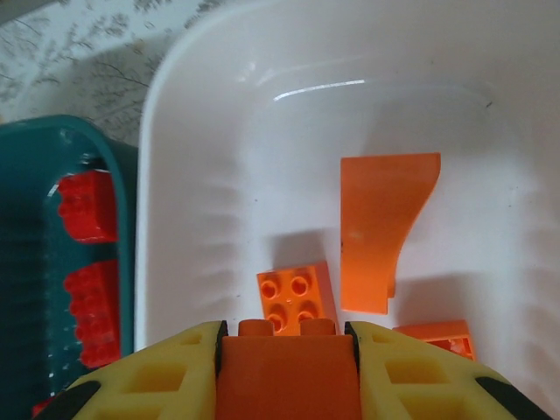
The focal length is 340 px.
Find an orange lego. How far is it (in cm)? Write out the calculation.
Position in the image: (296, 293)
Edge pixels: (263, 308), (331, 296)
Span in pixels = √((331 - 263)² + (308 - 296)²) = 69 px
True span ≈ 3.4 cm
Distance from the camera = focal length × true span / span in pixels = 340 × 3.4 / 69 = 16.8 cm
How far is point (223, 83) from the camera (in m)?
0.155
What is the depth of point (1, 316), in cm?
23.7
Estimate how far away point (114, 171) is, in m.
0.151
